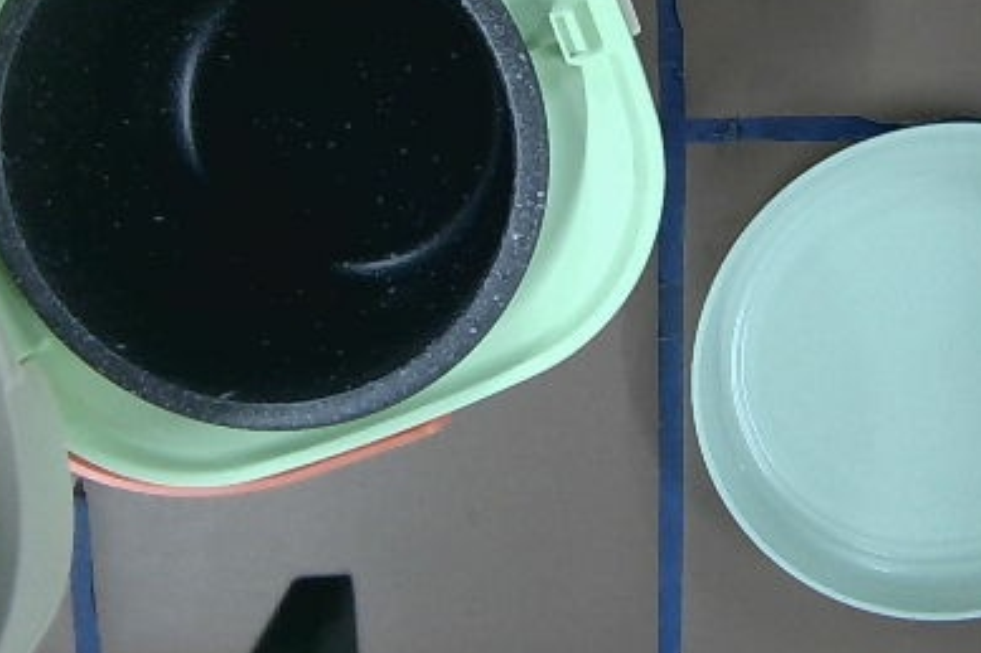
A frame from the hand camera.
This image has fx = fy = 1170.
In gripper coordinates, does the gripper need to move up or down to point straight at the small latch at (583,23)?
up
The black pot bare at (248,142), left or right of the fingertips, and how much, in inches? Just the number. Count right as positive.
-5.6
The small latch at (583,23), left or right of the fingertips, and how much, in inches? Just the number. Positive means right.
-0.8
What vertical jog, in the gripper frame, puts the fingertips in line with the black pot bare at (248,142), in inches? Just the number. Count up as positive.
1.7
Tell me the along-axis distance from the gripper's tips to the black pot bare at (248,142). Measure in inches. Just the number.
10.1
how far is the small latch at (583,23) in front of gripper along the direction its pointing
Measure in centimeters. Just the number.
13.9
